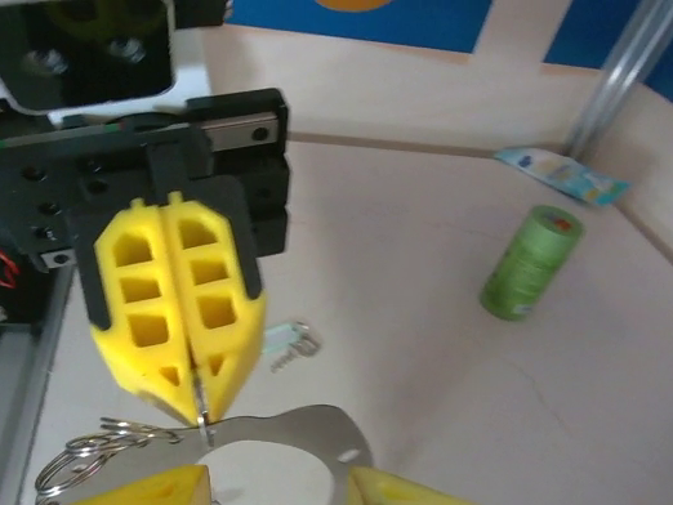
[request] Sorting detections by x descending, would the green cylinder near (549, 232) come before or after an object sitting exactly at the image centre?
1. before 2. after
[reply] 1.
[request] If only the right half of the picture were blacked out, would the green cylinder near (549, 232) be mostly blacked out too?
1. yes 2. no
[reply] 1.
